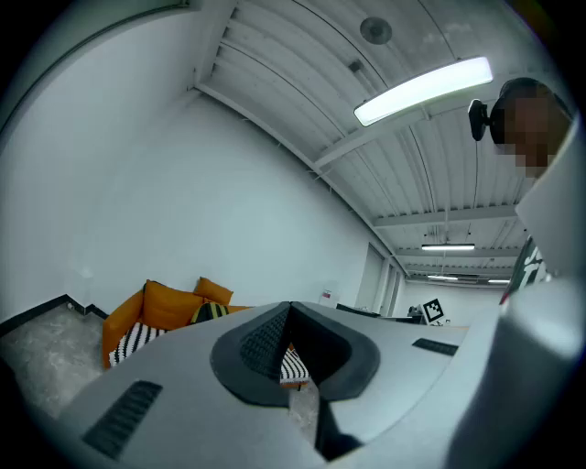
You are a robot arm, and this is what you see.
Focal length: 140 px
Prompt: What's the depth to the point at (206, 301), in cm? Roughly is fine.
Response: 101 cm

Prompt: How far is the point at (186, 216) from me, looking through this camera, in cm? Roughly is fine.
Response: 107 cm

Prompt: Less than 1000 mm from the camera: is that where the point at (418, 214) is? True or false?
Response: false

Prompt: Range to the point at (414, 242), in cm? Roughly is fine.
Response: 279 cm

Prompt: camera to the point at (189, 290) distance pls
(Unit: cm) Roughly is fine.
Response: 105 cm

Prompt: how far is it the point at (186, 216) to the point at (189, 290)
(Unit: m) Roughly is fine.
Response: 0.68 m

